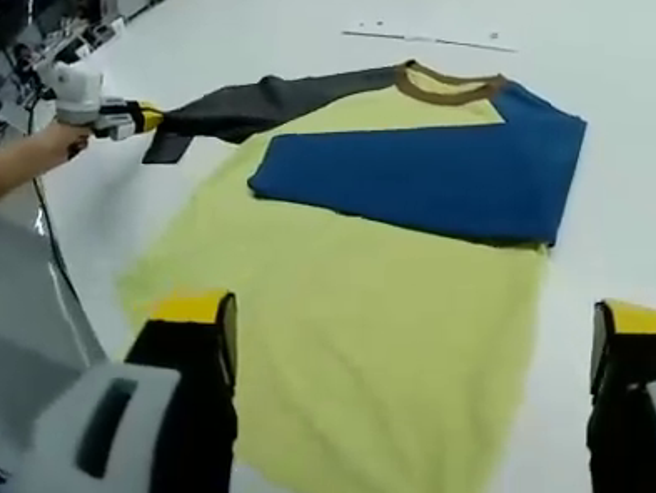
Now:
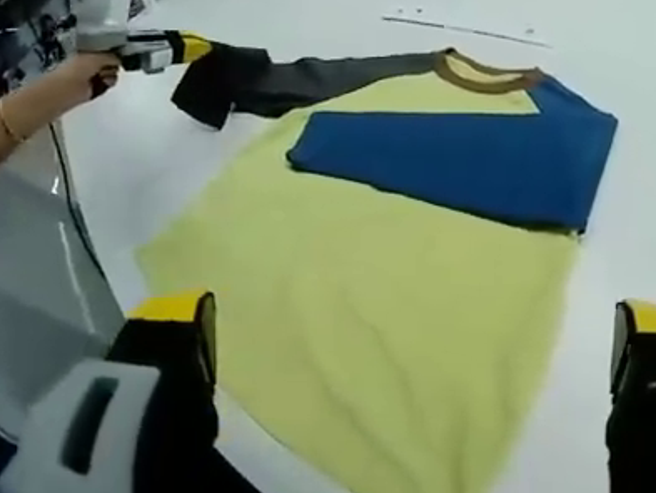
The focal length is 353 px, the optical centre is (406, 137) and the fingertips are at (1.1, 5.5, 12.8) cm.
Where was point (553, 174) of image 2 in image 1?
[519, 186]
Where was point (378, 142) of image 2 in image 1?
[338, 164]
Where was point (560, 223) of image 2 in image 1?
[528, 237]
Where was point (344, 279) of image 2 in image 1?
[309, 307]
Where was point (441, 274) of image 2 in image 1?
[406, 297]
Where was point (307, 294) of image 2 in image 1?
[274, 324]
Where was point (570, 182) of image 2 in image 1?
[537, 194]
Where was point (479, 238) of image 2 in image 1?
[444, 257]
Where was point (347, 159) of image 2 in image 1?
[308, 183]
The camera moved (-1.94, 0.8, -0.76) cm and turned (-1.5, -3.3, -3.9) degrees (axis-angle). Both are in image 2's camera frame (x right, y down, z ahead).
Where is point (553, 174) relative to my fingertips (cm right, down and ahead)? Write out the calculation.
In image 1: (519, 186)
Lens distortion: too large to triangulate
Estimated depth ≈ 28.5 cm
Right of the camera ≈ 12.7 cm
Down from the camera ≈ 3.2 cm
From the fingertips = (right, down, depth) − fingertips = (12.7, 3.2, 28.5) − (1.1, 5.5, 12.8) = (11.6, -2.3, 15.7) cm
Is that point where the fingertips would close? no
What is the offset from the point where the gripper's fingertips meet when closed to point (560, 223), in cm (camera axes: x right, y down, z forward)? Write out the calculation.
In image 1: (528, 237)
Lens distortion: too large to triangulate
Estimated depth ≈ 24.7 cm
Right of the camera ≈ 11.8 cm
Down from the camera ≈ 6.6 cm
From the fingertips = (right, down, depth) − fingertips = (11.8, 6.6, 24.7) − (1.1, 5.5, 12.8) = (10.7, 1.1, 11.9) cm
Is that point where the fingertips would close? no
